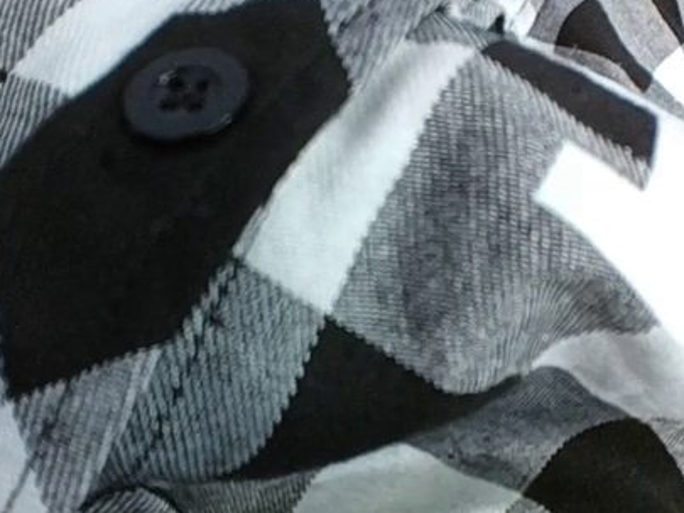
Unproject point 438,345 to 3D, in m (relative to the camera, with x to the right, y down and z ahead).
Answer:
(0.010, 0.009, 0.058)

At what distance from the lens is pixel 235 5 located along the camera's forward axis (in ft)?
0.212

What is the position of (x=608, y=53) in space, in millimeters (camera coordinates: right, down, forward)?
(92, -73, 177)

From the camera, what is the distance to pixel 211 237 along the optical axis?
0.057 m

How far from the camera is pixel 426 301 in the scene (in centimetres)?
5.8

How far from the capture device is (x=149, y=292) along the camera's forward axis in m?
0.056

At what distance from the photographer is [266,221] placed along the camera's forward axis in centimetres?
5.8

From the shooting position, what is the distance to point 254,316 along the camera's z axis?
0.188 ft

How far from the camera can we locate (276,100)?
0.197 feet

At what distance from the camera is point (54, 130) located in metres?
0.058

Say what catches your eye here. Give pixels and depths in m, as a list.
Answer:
- black button [184, 93]: 0.058 m

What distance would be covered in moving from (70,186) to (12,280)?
0.039 feet

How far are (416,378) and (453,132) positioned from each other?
2.6 cm

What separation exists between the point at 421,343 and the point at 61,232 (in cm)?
4.0
